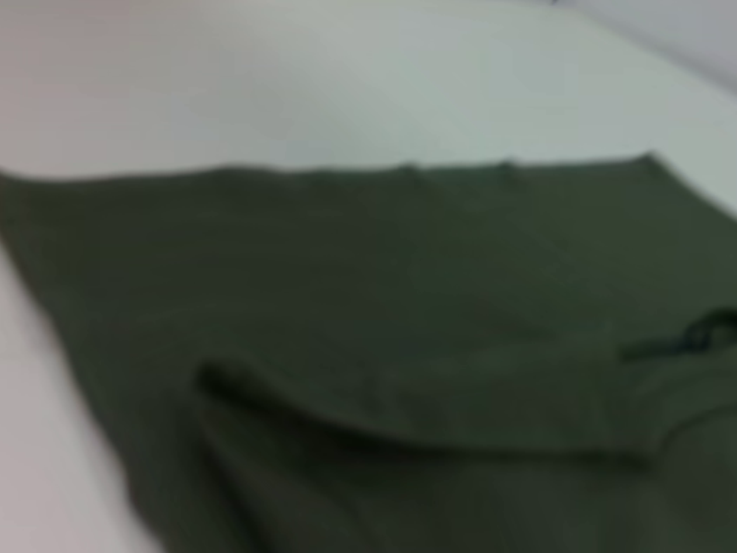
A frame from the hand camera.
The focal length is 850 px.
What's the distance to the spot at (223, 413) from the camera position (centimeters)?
33.5 cm

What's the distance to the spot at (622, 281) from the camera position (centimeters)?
51.1 cm

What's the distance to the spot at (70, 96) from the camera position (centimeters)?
56.1 cm

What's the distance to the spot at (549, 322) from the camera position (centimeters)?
45.2 cm

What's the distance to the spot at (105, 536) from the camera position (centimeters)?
27.7 cm

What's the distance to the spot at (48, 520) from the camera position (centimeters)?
27.7 cm

